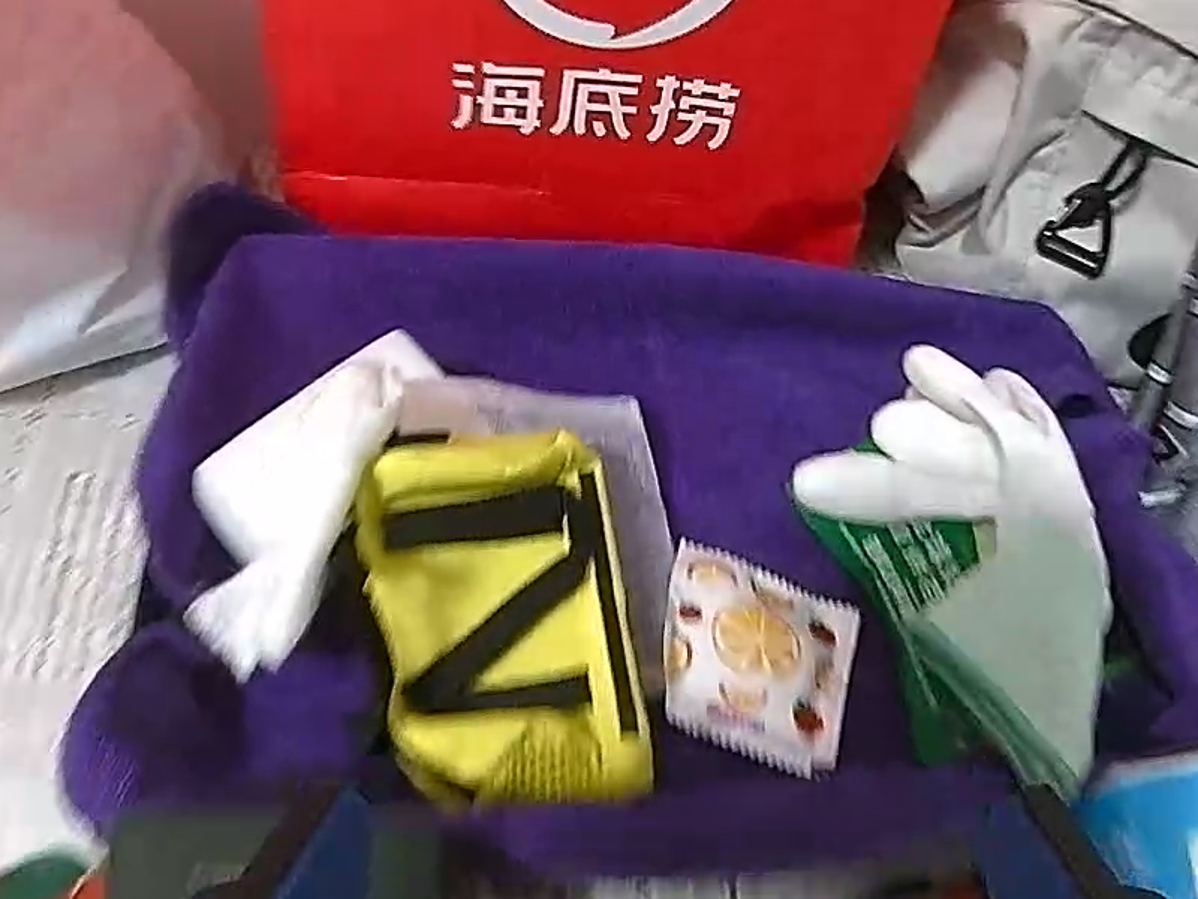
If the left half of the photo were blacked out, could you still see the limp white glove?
yes

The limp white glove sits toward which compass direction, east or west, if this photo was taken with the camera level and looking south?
west

